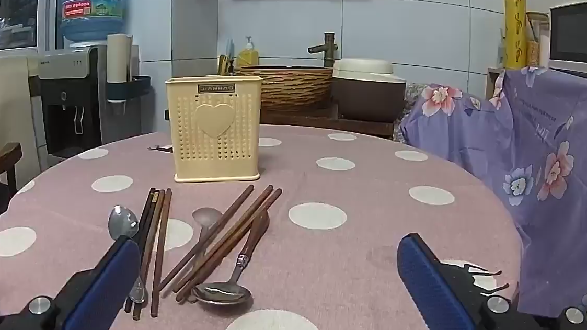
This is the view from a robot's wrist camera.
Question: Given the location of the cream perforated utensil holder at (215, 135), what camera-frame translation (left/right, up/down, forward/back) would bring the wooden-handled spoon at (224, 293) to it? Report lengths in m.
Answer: left: 0.04 meters; up: 0.13 meters; forward: 0.24 meters

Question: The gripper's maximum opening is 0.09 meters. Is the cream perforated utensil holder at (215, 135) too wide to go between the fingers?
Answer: yes

